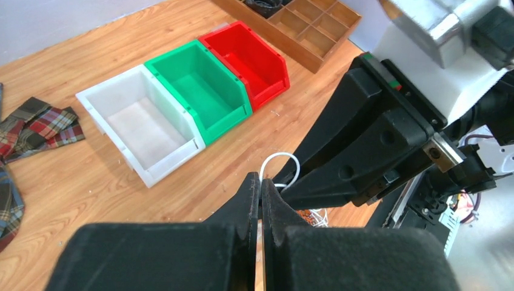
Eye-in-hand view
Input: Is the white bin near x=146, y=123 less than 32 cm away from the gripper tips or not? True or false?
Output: False
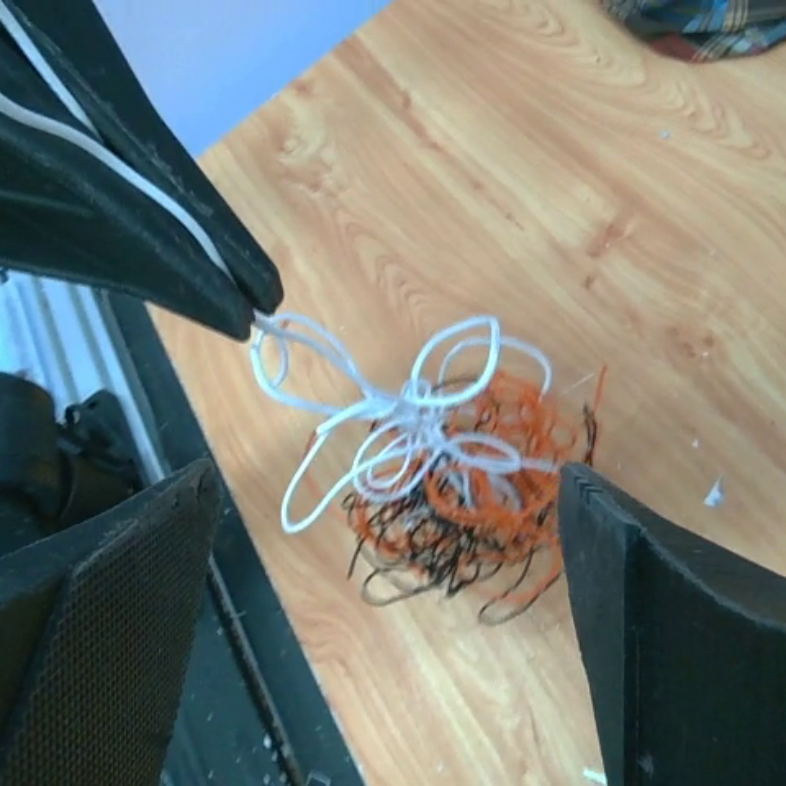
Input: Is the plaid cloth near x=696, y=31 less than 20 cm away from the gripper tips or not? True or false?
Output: False
